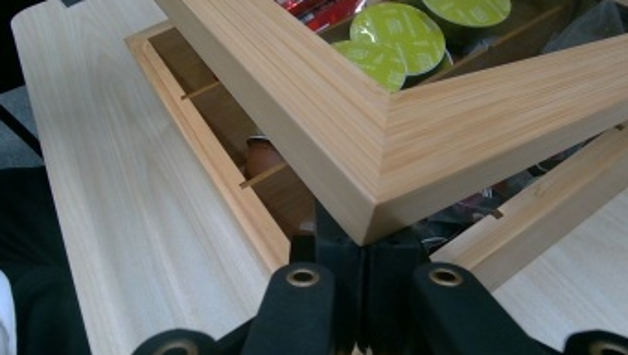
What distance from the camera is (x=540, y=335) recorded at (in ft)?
0.614

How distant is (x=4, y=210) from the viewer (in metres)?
0.346

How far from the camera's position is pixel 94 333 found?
0.698 ft

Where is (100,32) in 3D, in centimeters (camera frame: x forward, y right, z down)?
(40.0, -21.3, -14.5)

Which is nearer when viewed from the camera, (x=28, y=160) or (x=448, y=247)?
(x=448, y=247)

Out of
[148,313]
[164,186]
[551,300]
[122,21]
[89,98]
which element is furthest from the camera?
[122,21]

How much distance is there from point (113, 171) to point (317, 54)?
0.770 feet

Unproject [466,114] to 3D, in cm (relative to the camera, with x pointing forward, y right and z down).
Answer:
(9.0, 3.4, -1.4)

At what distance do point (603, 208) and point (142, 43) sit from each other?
28.3 centimetres

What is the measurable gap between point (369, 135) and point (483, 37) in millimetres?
177

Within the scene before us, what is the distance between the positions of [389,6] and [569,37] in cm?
9.5

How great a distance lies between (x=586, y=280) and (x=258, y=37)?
20.0cm

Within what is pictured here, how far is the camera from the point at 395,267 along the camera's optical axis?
7.7cm

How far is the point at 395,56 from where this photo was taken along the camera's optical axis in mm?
196

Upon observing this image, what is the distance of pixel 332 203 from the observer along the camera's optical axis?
84mm

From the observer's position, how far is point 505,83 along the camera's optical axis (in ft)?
0.335

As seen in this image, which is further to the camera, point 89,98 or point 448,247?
point 89,98

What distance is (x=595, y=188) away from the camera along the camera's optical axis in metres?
0.171

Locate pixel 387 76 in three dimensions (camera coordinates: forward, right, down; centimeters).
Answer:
(18.6, 3.4, -4.7)

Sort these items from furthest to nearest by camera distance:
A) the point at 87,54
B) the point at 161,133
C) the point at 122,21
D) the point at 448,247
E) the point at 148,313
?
the point at 122,21 → the point at 87,54 → the point at 161,133 → the point at 148,313 → the point at 448,247

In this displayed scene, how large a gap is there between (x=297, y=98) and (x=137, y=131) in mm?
253

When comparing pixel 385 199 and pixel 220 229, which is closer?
pixel 385 199

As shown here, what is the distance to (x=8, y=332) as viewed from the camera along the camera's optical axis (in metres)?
0.265
